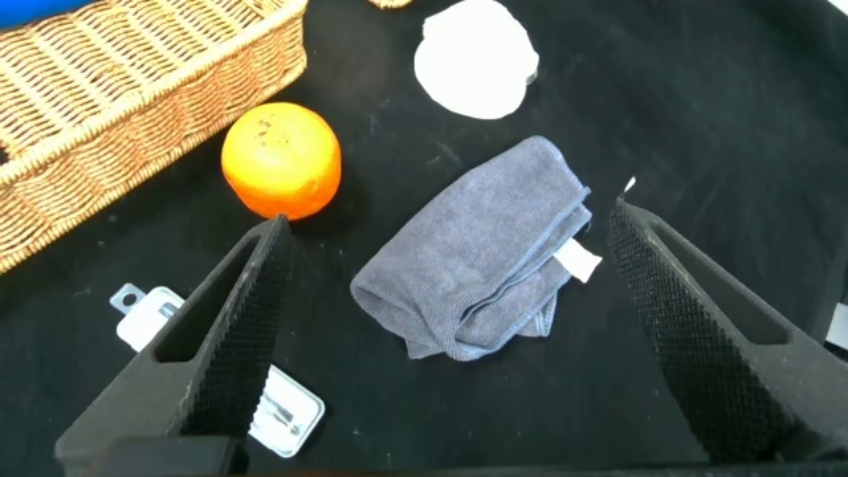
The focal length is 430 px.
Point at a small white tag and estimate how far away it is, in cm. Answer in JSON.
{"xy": [575, 257], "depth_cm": 30.7}
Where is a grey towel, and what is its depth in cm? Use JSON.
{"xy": [457, 284], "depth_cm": 26.8}
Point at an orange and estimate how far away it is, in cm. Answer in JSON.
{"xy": [281, 154], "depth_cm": 23.8}
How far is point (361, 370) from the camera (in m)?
0.265
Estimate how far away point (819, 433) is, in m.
0.061
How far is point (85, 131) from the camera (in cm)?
22.3
